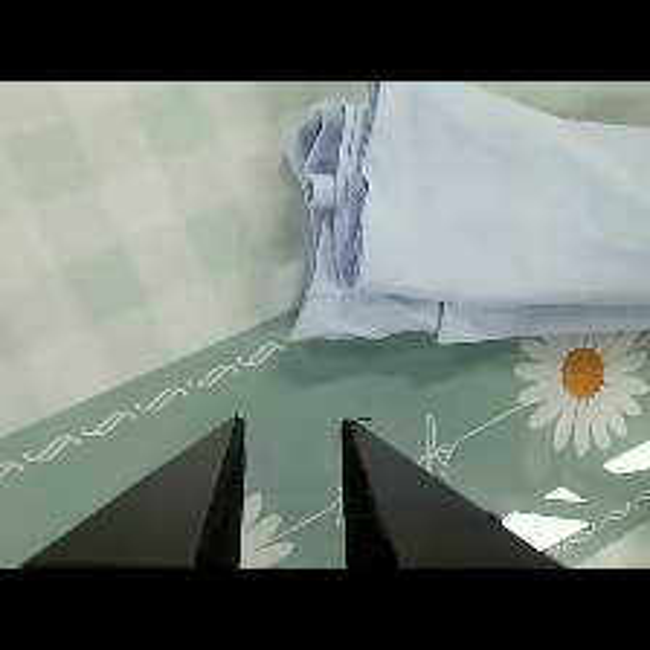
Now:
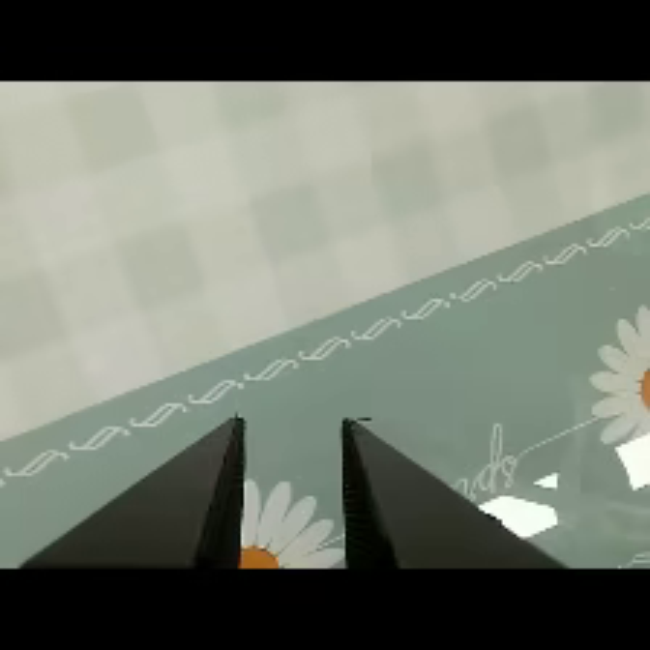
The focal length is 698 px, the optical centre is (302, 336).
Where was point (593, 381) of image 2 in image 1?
[517, 372]
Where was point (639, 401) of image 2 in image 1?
[562, 388]
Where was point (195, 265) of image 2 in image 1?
[133, 281]
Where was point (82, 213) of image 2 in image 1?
[25, 238]
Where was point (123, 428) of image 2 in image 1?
[73, 436]
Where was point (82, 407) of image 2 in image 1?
[33, 418]
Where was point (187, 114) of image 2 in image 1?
[118, 145]
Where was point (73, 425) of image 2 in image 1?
[25, 435]
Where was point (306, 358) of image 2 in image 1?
[243, 362]
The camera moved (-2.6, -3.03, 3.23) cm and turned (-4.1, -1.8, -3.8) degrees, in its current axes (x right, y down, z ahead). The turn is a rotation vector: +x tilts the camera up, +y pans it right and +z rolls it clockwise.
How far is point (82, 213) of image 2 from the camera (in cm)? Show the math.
In image 1: (25, 238)
Lens distortion: small
With the camera's turn undone = (25, 238) rotated by (4.1, 1.8, 3.8) degrees = (55, 170)
Parallax in y = 170 - 213 = -43 px
Pixels from centre = 170 - 336 = -166 px
Depth = (focal length × move down - pixels from centre × move ahead) / parallax = (698 × (-3.03) - (-166) × 3.23) / (-43) = (-2114.94 - (-536.18)) / (-43) = -1578.76 / (-43) = 36.7 cm
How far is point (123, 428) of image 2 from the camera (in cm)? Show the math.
In image 1: (73, 436)
Lens distortion: small
With the camera's turn undone = (73, 436) rotated by (4.1, 1.8, 3.8) degrees = (94, 370)
Parallax in y = 370 - 428 = -58 px
Pixels from centre = 370 - 336 = 34 px
Depth = (focal length × move down - pixels from centre × move ahead) / parallax = (698 × (-3.03) - 34 × 3.23) / (-58) = (-2114.94 - 109.82) / (-58) = -2224.76 / (-58) = 38.4 cm
